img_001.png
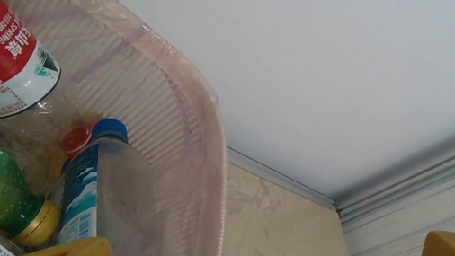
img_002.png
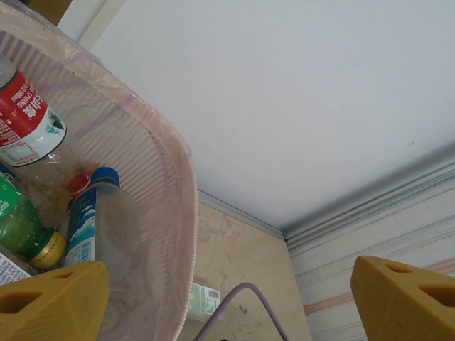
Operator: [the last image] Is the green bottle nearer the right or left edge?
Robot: left
